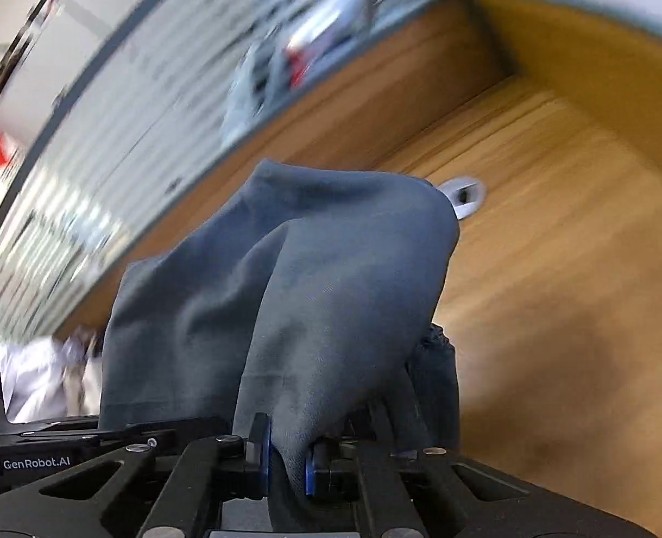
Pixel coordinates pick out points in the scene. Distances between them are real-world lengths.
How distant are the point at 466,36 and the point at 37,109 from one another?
2451mm

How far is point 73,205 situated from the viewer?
0.51 meters

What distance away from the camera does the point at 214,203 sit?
55.2cm

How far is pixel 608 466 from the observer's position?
0.19 m

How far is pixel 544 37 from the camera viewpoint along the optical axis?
1.019ft

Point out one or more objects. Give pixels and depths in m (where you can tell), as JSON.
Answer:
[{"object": "grey cloth", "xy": [290, 281]}, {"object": "wooden table", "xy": [589, 298], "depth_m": 0.266}]

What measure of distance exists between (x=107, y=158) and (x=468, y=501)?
0.57 meters

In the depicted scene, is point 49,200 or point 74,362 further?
point 74,362

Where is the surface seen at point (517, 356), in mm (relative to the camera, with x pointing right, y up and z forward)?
(142, -61, 280)

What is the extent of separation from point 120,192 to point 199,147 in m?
0.13

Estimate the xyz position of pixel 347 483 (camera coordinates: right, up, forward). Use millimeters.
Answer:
(5, -48, 84)

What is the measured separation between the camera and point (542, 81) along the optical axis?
0.39 m

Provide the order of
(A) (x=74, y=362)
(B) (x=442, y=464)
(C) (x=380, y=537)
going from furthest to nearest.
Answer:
(A) (x=74, y=362)
(B) (x=442, y=464)
(C) (x=380, y=537)

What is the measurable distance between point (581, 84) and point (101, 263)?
2.234ft

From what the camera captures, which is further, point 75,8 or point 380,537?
point 75,8

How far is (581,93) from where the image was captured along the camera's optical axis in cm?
31.7

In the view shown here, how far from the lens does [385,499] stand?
64 millimetres

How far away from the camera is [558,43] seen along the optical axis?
296 millimetres
